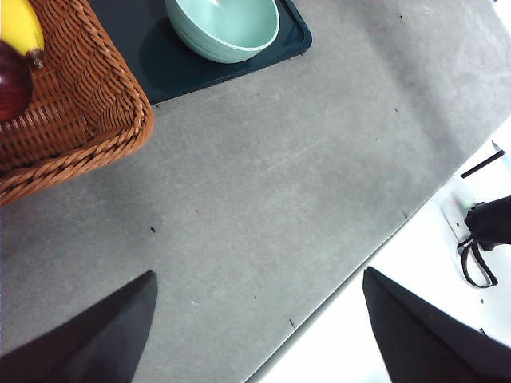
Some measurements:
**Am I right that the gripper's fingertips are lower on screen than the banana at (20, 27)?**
yes

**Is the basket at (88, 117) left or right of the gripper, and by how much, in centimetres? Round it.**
15 cm to the left

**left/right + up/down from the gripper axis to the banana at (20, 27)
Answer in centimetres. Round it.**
18 cm to the left, 9 cm up

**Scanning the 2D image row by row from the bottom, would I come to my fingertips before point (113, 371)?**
no

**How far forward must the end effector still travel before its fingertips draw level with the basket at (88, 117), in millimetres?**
202 mm

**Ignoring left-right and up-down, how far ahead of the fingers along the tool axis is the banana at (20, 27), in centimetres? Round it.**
19 cm

